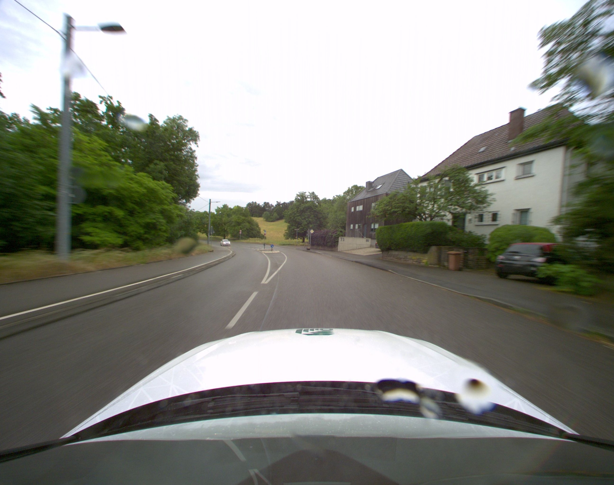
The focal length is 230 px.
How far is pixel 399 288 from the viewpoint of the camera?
24.6ft

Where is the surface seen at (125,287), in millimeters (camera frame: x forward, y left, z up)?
(6887, 5557, -1367)

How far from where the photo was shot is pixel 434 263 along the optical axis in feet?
41.5

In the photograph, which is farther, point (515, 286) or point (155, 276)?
point (155, 276)

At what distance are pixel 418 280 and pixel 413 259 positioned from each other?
6.40 m

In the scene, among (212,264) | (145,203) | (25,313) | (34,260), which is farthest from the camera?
(145,203)

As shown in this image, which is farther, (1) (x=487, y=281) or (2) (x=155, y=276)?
(2) (x=155, y=276)

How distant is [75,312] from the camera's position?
4819mm

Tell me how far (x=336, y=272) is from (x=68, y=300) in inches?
371

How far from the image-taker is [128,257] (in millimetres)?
11426

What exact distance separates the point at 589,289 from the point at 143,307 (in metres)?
10.8

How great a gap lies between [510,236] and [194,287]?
565 inches

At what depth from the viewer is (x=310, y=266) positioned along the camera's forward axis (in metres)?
14.9

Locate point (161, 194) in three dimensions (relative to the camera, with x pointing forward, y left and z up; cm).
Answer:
(1496, 978, 303)

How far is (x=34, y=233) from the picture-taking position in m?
9.37

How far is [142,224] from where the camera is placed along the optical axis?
14004 mm

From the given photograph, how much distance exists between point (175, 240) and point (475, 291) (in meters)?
28.0

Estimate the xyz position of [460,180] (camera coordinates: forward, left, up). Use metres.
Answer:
(14.82, -9.61, 3.86)

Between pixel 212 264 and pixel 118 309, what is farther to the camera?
pixel 212 264

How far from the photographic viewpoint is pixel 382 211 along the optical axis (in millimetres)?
15661

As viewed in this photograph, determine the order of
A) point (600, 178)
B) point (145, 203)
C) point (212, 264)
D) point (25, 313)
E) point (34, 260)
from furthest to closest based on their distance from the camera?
point (145, 203) > point (212, 264) > point (34, 260) > point (600, 178) > point (25, 313)

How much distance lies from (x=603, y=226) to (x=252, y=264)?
15029 mm

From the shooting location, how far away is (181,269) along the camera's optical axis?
437 inches
